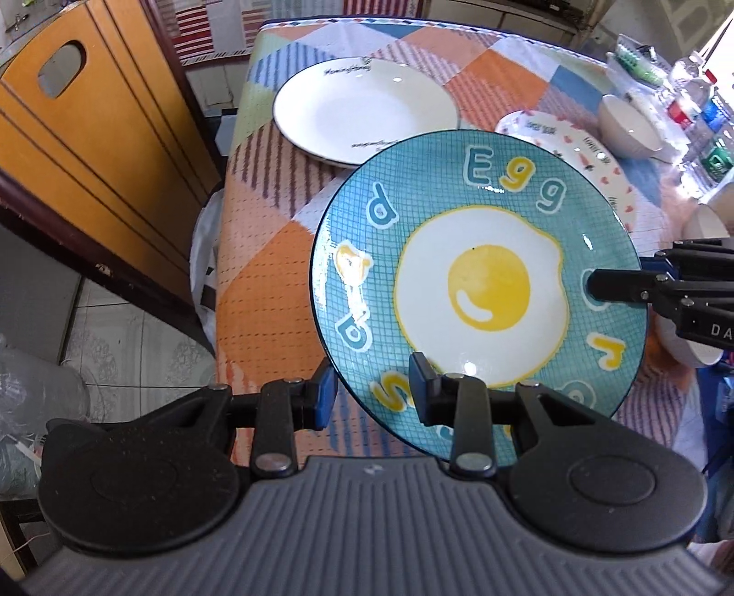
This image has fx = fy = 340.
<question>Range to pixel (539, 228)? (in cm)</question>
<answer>~19.4 centimeters.</answer>
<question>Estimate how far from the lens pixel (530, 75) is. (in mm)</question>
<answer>~461 millimeters.</answer>
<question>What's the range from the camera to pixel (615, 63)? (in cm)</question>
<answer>~47.8 centimeters.</answer>
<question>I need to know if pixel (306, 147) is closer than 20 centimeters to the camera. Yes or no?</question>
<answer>No.</answer>
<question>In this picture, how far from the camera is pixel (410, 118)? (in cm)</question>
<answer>~36.6 centimeters.</answer>
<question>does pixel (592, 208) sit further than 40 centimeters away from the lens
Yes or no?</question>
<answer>No.</answer>
